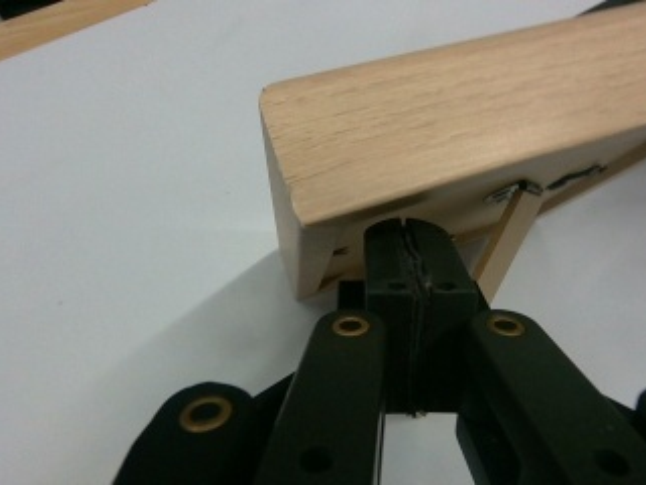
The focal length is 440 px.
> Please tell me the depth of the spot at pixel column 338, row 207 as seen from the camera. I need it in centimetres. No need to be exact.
7 cm.
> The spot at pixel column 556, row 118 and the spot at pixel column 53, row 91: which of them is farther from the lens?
The spot at pixel column 53, row 91.
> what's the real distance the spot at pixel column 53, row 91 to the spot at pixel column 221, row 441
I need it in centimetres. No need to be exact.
30 cm.
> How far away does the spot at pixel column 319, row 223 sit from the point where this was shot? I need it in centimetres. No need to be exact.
7 cm.
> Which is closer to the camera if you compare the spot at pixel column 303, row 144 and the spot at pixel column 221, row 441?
The spot at pixel column 221, row 441.
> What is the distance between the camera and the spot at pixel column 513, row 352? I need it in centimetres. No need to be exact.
6 cm.
